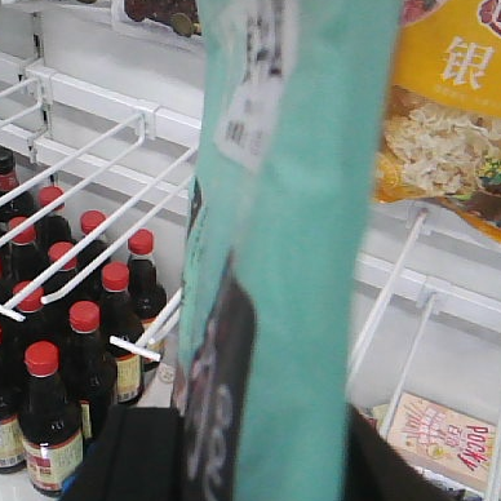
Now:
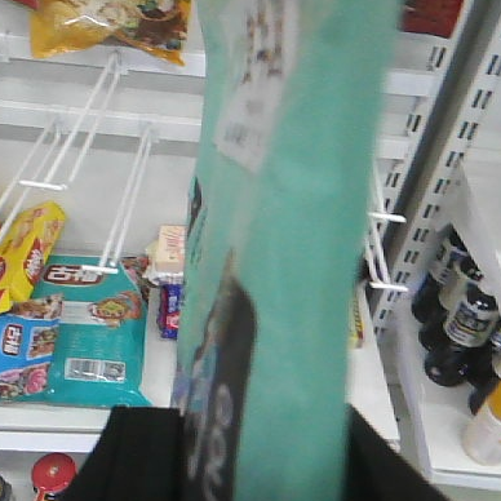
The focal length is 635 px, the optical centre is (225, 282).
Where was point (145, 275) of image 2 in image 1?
hidden
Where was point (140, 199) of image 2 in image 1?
[388, 356]
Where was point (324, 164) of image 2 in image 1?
moved
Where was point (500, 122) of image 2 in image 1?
out of view
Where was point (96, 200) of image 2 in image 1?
hidden
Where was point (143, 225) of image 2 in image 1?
[382, 382]
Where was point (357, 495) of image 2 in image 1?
on the gripper
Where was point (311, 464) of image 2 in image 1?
moved
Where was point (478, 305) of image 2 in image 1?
out of view
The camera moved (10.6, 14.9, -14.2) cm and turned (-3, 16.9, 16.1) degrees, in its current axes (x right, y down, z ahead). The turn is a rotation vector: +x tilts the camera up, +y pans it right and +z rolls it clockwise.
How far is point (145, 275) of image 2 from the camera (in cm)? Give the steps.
In image 1: hidden, so can't triangulate
Estimated depth ≈ 97.6 cm
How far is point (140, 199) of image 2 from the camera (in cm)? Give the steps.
In image 1: (388, 356)
Lens distortion: small
With the camera's turn undone = (388, 356) rotated by (3, -16.9, -16.1) degrees = (208, 300)
Parallax in y = 300 - 199 = 101 px
Pixels from centre = 300 - 282 = 18 px
Depth = (focal length · move down - pixels from centre · move ahead) / parallax = (635 · 14.9 - 18 · (-14.2)) / 101 = (9461.5 - (-255.6)) / 101 = 9717.1 / 101 = 96.2 cm
